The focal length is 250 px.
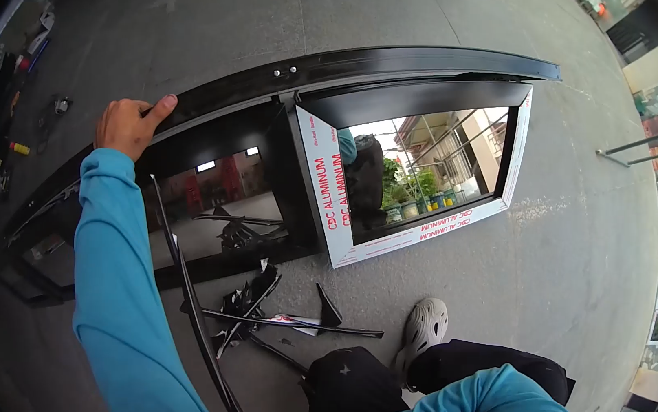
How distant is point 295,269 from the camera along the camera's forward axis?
2.014ft

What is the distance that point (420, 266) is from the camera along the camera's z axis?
24.93 inches

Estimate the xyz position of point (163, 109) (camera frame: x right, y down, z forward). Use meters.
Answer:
(-0.199, -0.116, 0.237)

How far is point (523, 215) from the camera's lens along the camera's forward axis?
66.5 cm

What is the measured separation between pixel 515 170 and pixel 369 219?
1.692 ft

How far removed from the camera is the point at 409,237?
57.8 cm

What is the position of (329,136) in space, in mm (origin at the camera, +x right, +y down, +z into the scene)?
(0, -111, 394)

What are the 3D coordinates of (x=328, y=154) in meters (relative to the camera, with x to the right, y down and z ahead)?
(-0.002, -0.086, 0.411)

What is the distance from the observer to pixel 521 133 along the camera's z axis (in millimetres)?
470

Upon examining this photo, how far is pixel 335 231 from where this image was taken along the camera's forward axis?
514 mm

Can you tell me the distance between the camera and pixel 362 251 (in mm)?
565

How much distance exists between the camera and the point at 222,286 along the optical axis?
1.813 ft

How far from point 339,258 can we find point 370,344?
0.879 ft

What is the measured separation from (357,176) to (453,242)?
0.376m

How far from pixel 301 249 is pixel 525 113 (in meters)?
0.653

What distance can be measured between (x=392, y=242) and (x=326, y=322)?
262 millimetres

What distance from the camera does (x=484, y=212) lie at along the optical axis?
0.595 meters
